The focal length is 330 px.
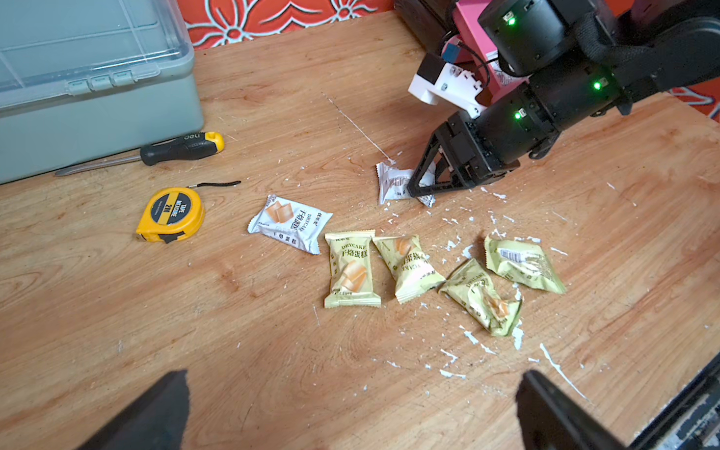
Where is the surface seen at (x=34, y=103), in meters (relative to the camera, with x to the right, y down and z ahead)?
(-0.320, -0.112, 0.303)

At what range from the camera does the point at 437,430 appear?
0.28 meters

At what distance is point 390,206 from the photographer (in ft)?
1.31

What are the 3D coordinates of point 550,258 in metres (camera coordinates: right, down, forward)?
(0.210, 0.033, 0.379)

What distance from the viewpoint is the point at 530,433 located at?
0.296 feet

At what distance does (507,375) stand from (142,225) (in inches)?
14.98

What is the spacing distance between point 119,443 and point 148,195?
37.2 cm

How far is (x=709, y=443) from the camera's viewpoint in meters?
0.30

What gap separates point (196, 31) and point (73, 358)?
19.83 inches

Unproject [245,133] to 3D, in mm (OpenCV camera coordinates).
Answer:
(-159, -121, 444)

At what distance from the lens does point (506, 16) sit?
0.776ft

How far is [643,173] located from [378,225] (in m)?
0.38

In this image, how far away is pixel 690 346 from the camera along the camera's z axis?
0.34 m

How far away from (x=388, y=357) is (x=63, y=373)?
0.914 feet

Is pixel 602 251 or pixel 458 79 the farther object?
pixel 602 251

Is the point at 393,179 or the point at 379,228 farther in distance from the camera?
the point at 393,179

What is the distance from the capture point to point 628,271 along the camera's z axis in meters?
0.38

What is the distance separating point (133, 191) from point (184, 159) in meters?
0.07

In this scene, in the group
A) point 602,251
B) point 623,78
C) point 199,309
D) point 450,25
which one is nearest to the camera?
point 623,78

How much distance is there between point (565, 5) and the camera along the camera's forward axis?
223 millimetres

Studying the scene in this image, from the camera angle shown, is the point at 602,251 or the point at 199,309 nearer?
the point at 199,309

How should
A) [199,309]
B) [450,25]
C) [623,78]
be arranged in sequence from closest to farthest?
[623,78]
[199,309]
[450,25]

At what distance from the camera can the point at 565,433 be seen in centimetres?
7.5
